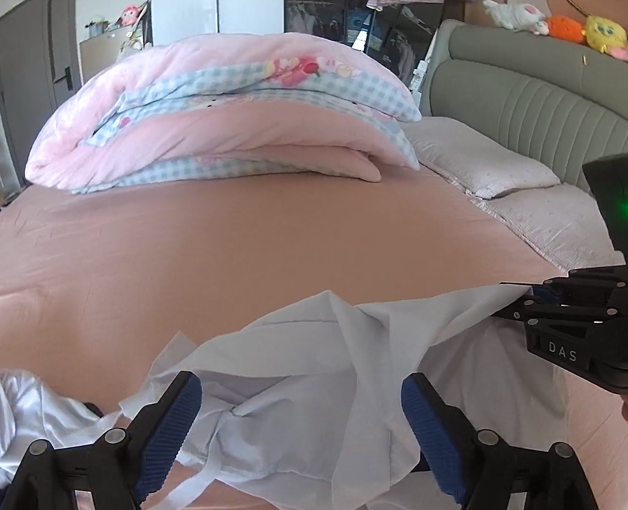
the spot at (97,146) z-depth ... 20in
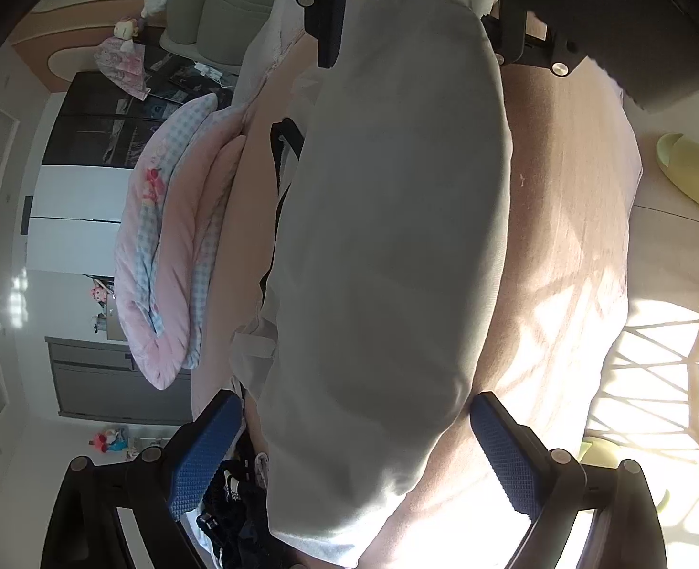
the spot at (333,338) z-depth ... 5in
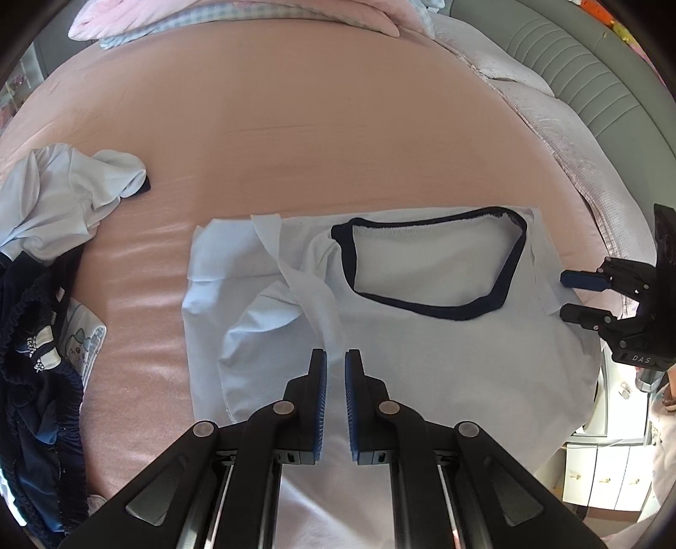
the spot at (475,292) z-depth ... 7in
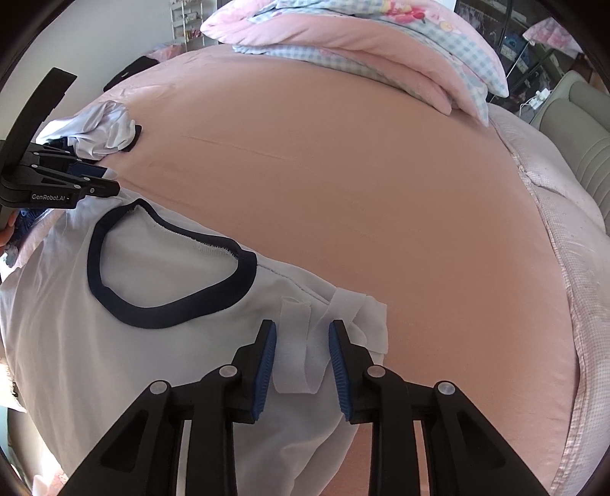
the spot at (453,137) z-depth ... 14in
